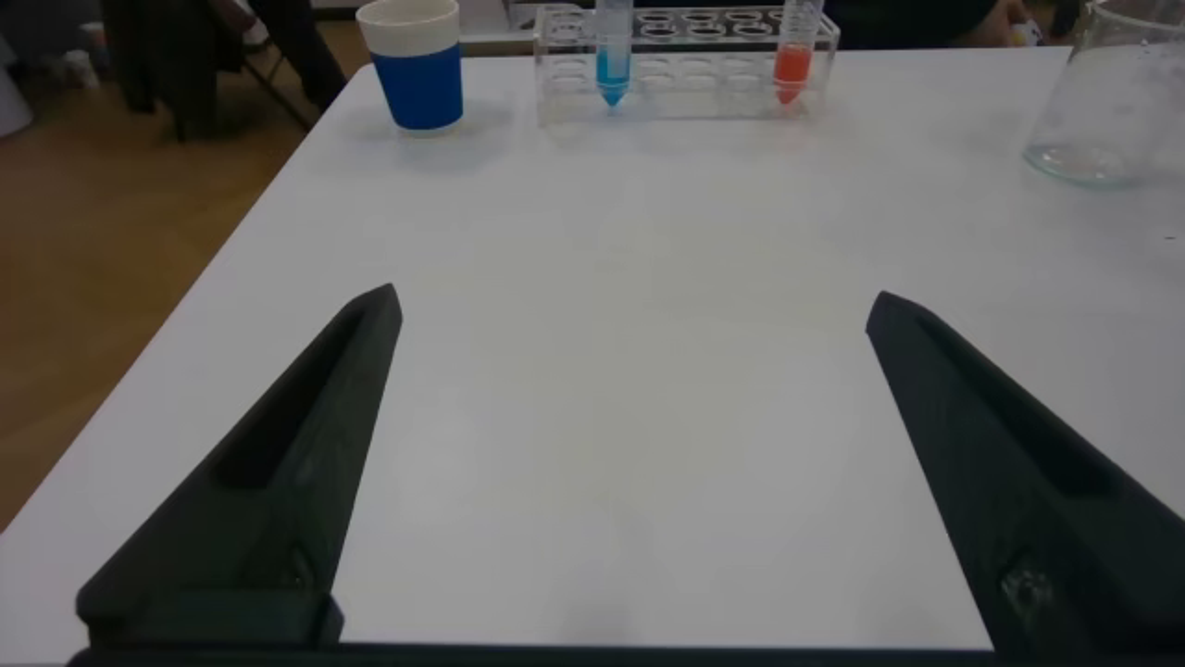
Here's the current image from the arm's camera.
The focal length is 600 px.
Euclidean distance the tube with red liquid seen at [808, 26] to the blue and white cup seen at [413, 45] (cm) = 30.0
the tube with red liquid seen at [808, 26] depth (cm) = 45.8
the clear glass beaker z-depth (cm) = 37.7
